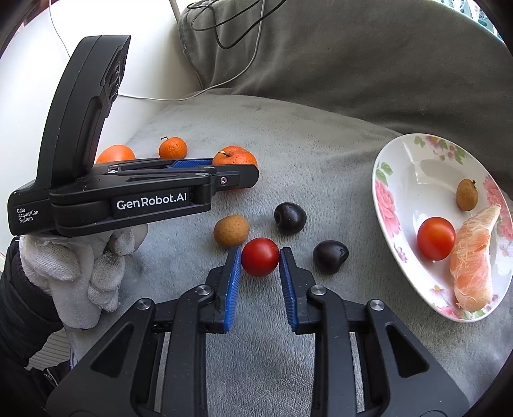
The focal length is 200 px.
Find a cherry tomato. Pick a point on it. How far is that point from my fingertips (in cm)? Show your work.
Where the fingertips would meet: pixel (259, 257), depth ≈ 12.9 cm
Cherry tomato: pixel (260, 252), depth ≈ 11.7 cm
Forward = object depth - fingertip depth = 11.7 - 12.9 = -1.2 cm
Right of the fingertips ≈ 0.1 cm
Down from the fingertips ≈ -0.6 cm
Total distance = √(forward² + right² + down²) = √((-1.2)² + 0.1² + (-0.6)²) = 1.3 cm
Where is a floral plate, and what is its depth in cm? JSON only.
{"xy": [417, 174], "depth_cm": 14.0}
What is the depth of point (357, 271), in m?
0.119
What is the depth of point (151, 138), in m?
0.294
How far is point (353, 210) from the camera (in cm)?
14.8
